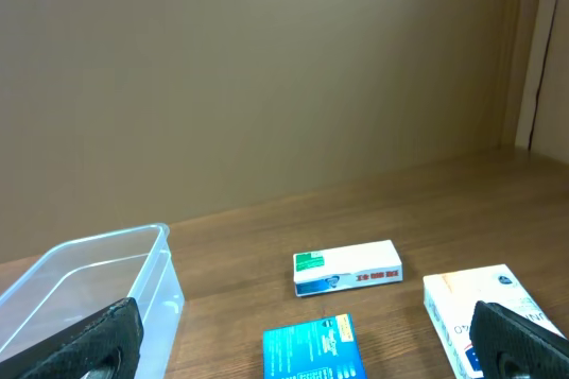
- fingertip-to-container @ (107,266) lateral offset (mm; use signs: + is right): -238
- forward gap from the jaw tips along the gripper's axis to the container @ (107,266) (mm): 244
